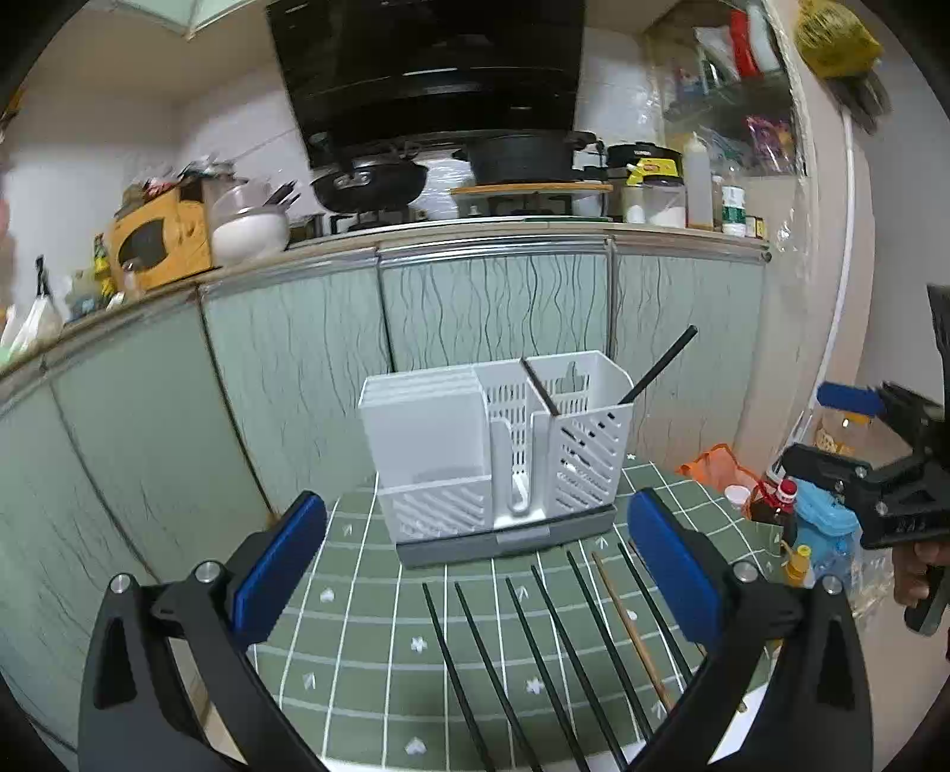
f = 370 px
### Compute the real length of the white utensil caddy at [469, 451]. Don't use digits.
twenty-four centimetres

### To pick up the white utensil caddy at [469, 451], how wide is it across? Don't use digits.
seventeen centimetres

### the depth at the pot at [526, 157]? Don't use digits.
seventy-five centimetres

